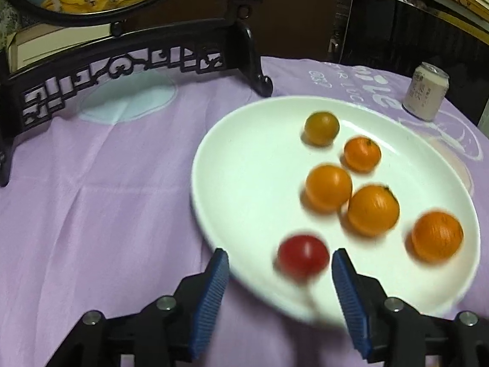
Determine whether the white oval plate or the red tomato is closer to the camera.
The red tomato.
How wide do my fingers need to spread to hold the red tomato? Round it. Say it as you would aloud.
Three centimetres.
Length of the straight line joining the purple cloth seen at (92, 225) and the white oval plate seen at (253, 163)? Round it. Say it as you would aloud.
Fifteen centimetres.
